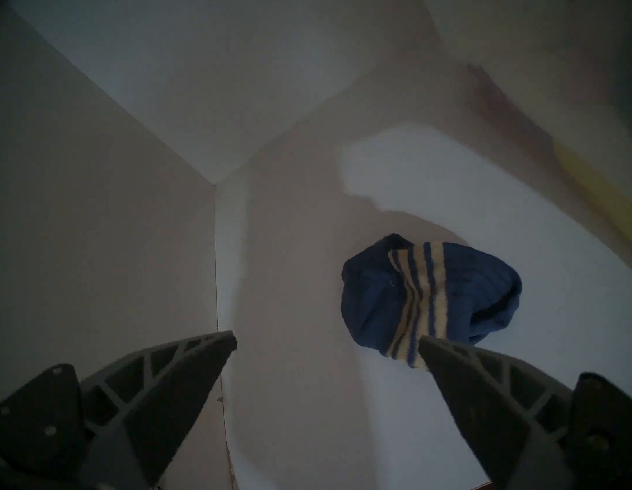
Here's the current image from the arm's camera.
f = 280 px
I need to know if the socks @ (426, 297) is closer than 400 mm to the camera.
yes
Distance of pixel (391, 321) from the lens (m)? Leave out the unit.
0.196
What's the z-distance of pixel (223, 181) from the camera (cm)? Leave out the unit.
52.9
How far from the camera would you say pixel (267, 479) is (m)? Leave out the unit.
0.224
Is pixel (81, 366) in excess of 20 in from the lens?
no
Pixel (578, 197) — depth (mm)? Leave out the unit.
189
